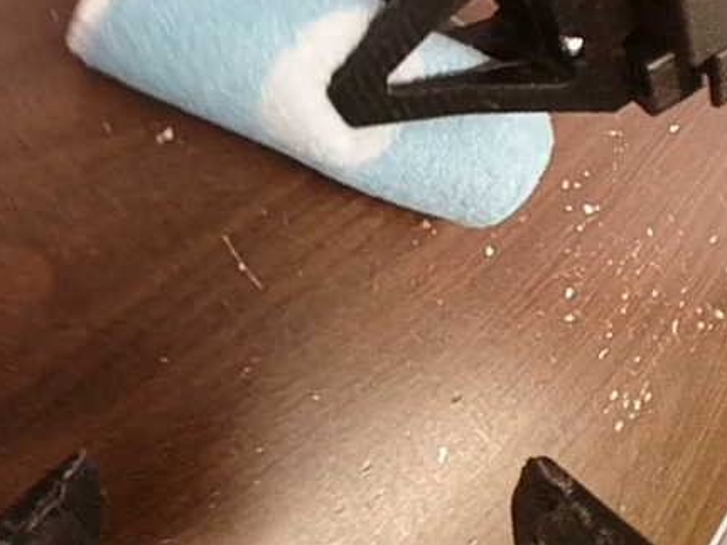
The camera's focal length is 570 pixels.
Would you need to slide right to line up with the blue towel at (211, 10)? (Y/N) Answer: N
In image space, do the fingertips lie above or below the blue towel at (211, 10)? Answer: below
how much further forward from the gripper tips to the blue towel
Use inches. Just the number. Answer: 2.9
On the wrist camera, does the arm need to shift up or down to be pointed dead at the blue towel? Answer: up
